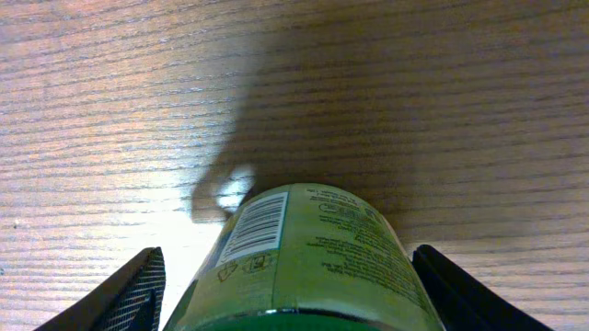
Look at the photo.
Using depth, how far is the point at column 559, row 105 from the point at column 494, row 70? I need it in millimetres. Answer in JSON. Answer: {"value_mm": 23}
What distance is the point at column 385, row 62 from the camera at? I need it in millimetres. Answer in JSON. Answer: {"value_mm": 93}
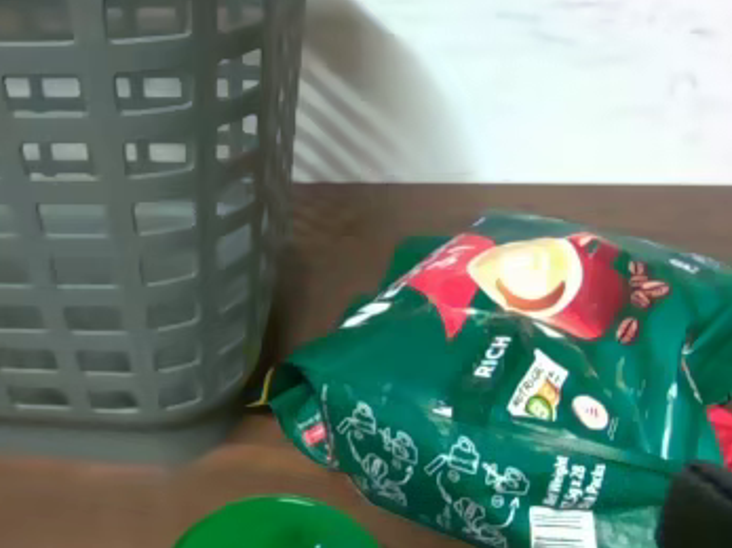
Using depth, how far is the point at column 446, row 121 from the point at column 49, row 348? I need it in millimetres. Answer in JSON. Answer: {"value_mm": 418}
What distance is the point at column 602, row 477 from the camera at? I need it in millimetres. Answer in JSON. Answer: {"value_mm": 257}
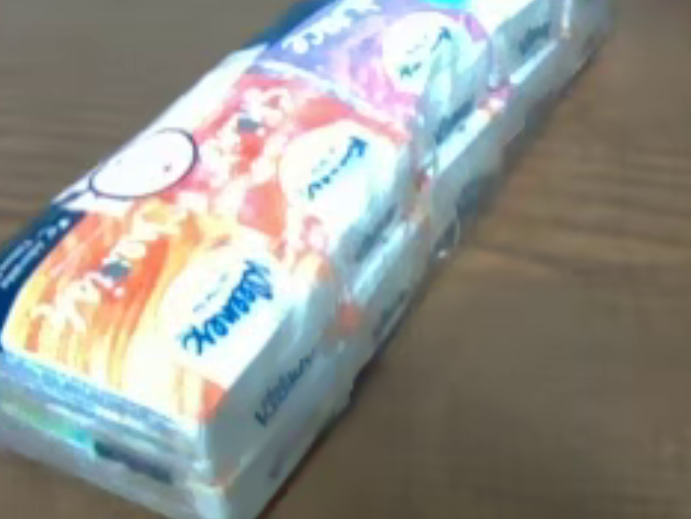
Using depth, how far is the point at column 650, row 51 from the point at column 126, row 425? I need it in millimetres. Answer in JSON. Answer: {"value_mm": 270}
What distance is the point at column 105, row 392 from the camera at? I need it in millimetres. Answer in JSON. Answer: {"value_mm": 223}
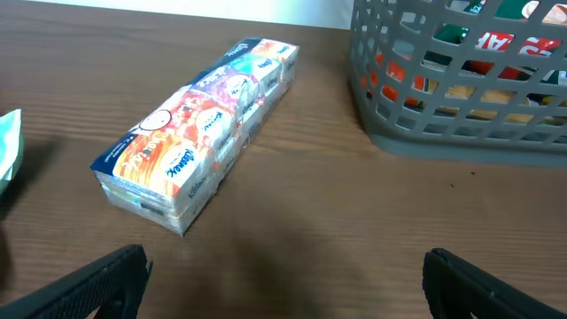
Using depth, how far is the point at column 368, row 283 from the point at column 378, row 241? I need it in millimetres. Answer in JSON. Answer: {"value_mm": 41}
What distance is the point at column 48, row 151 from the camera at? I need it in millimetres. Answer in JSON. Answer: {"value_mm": 280}
